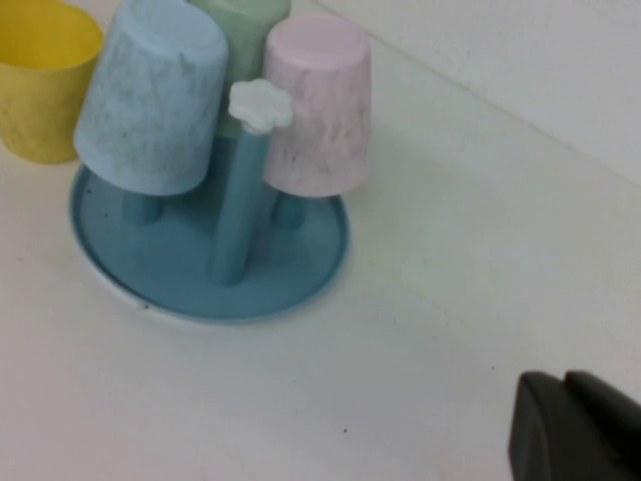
Please estimate how far the stand at (201,291) lies from the surface at (74,33). [inches] Format: JSON

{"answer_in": 7.5}

I'd like to know the distance between the surface at (300,94) and the surface at (519,412). [inches] Format: JSON

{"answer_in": 9.7}

Say the depth of the stand at (201,291). [inches] Format: JSON

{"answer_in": 15.0}

How far apart, point to point, are the surface at (511,353) and the surface at (314,34) in inches? Format: JSON

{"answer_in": 9.7}

Estimate the camera's range to the surface at (519,412). [inches] Format: JSON

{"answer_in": 4.5}

Relative to the camera, is the surface at (74,33) farther off than the surface at (169,385)? Format: JSON

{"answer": true}

Of the surface at (314,34) and the surface at (511,353), which sits deeper in the scene? Format: JSON

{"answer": "surface at (511,353)"}

I need to know if the surface at (223,256) is closer than 9 inches to the camera. Format: JSON

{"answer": false}

